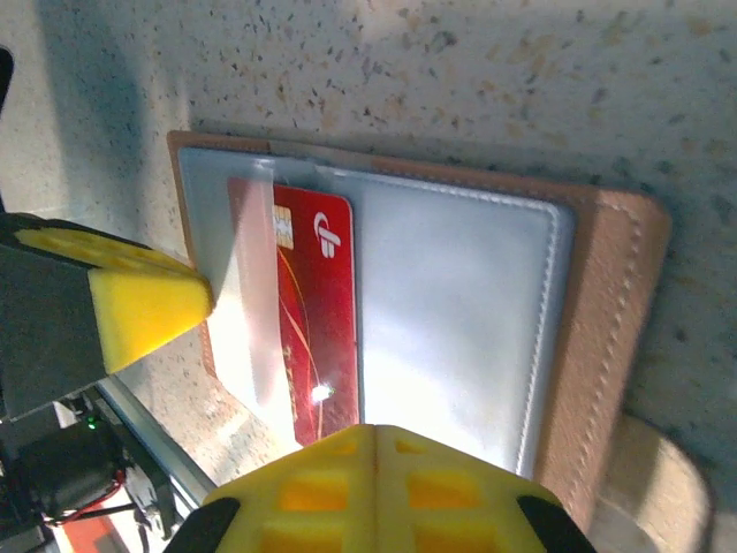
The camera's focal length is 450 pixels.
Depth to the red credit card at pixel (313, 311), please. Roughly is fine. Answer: about 12 centimeters
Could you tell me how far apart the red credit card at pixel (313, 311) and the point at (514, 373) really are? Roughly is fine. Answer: about 6 centimeters
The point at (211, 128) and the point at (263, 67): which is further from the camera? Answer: the point at (211, 128)
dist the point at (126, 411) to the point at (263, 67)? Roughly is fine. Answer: about 34 centimeters
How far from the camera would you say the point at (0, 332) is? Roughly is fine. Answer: about 14 centimeters
